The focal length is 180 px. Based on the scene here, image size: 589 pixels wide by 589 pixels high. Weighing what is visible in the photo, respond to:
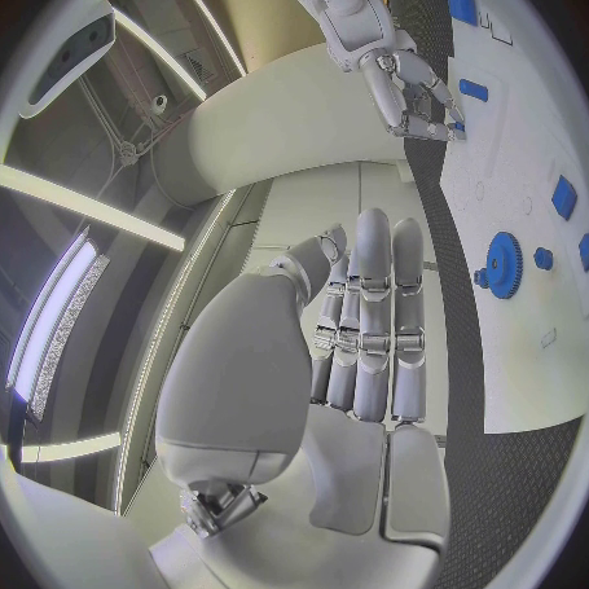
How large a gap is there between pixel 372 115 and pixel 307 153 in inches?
20.93

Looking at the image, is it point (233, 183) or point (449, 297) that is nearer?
point (449, 297)

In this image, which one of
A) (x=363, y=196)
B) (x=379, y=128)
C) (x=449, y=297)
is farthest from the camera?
(x=363, y=196)

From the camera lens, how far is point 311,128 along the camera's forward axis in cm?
106.1

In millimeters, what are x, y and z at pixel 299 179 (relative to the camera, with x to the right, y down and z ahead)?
(53, -940, 1656)

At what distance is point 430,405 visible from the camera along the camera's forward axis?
29.40 inches

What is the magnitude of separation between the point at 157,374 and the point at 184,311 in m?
0.520

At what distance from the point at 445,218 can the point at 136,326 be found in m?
1.802

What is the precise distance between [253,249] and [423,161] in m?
1.251

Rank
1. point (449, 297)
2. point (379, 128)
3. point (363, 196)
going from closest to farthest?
point (449, 297) < point (379, 128) < point (363, 196)

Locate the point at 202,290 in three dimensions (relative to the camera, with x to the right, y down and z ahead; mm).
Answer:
(-912, -37, 1611)

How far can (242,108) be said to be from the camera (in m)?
0.974

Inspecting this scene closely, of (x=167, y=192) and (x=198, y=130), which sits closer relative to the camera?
(x=198, y=130)

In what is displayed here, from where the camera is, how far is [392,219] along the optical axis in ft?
3.937

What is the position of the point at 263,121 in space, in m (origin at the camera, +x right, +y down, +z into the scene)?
(-0.223, -1.013, 1.044)

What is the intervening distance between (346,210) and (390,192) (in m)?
0.457

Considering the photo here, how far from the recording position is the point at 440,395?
748mm

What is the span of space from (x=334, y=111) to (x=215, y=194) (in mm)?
1232

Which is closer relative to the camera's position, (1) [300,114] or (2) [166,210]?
(1) [300,114]

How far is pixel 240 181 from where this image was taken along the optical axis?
144.5cm

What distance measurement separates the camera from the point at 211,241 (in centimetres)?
176.9

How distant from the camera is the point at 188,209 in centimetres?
171.5

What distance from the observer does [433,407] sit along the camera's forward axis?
74.4 cm
